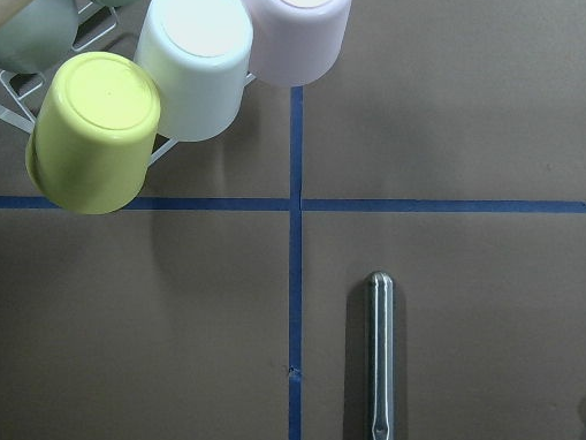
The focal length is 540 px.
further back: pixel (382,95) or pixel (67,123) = pixel (382,95)
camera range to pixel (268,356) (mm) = 422
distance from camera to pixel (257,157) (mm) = 435
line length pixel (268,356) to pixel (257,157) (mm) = 160
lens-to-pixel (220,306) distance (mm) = 423
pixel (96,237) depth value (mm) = 423
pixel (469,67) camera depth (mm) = 448
